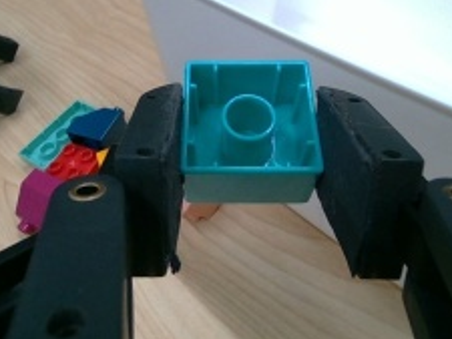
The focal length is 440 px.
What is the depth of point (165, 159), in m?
0.076
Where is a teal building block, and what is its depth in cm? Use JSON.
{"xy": [252, 147], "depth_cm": 9.6}
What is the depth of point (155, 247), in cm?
8.0
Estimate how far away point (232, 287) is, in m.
0.249
